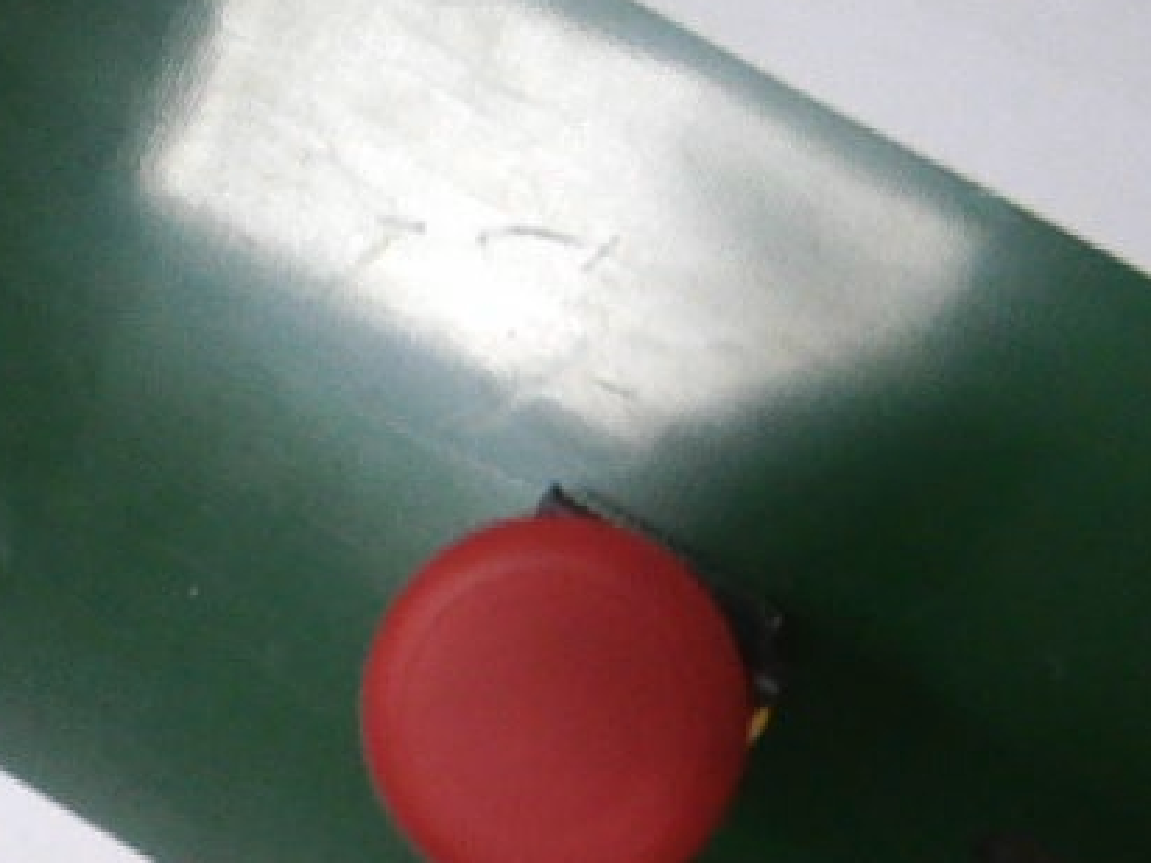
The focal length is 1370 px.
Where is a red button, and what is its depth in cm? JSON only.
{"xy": [551, 680], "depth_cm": 13.0}
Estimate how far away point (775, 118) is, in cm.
19.8
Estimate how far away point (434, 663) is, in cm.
13.2
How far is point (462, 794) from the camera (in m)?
0.13
